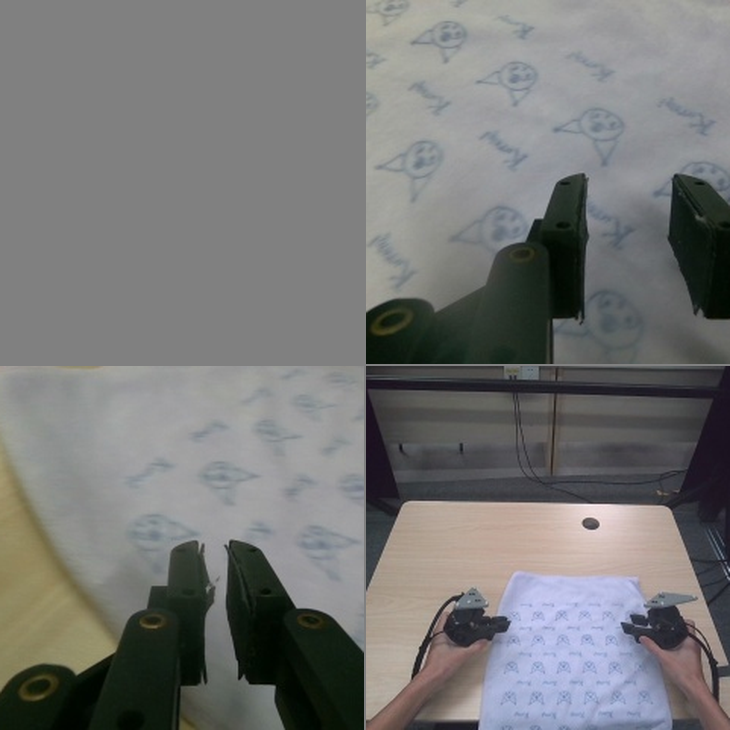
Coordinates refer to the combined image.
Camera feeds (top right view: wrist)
> Report the point-to-point distance between the surface at (557, 246) and the surface at (398, 172).
3.8 in
> Report the point-to-point distance between the surface at (703, 329) and the cloth located at (468, 97).
5.5 in
> Report the point-to-point distance between the surface at (427, 135) and the surface at (559, 252).
4.1 in
> Report the point-to-point distance between the surface at (483, 164) and the surface at (562, 199).
2.5 in
> Judge whether the cloth located at (468, 97) lies more than 5 in away from the camera. Yes or no?
yes
> What is the distance between the camera and the surface at (557, 246)?
2.9 in
> The surface at (427, 135) and the surface at (559, 252): which is further from the camera?
the surface at (427, 135)
> Tell me whether the surface at (483, 164) is closer to the camera than the surface at (703, 329). Yes or no?
no
